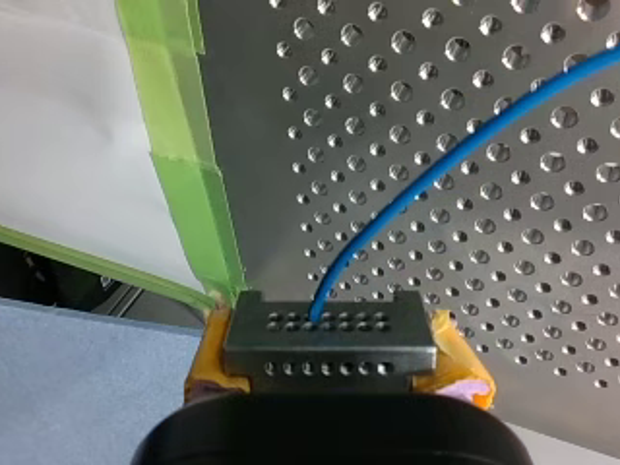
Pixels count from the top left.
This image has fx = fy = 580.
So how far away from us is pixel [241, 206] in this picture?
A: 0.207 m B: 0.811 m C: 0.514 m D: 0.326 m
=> D: 0.326 m
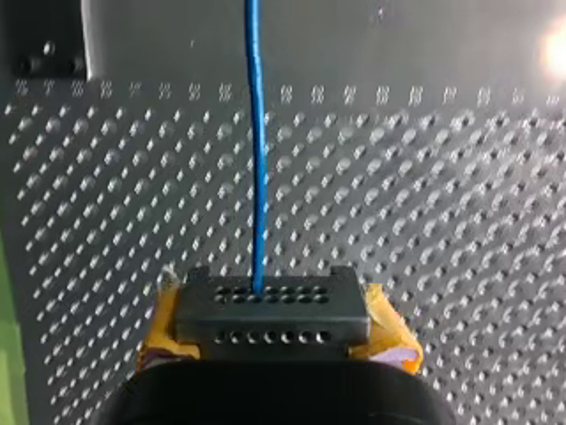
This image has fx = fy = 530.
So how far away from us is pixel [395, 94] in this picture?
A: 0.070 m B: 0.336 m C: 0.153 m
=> B: 0.336 m
